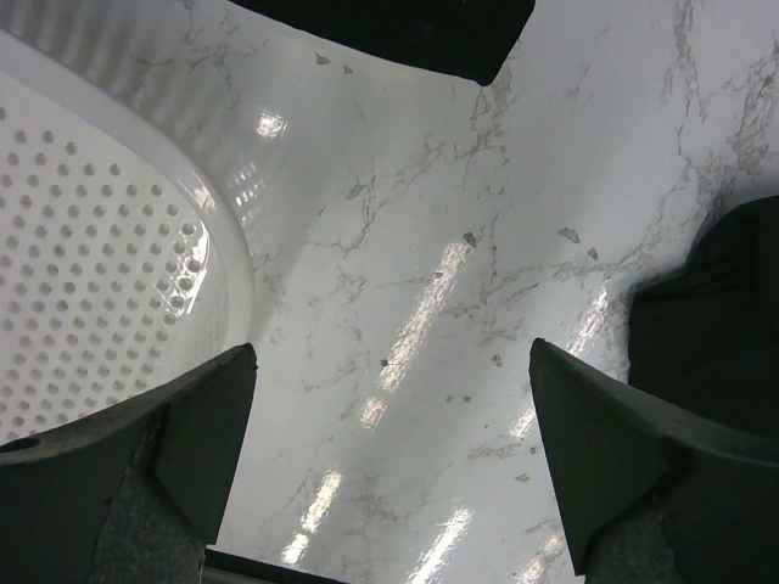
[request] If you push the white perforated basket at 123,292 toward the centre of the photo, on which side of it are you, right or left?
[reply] Left
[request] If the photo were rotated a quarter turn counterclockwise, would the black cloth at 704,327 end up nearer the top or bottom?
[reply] Top
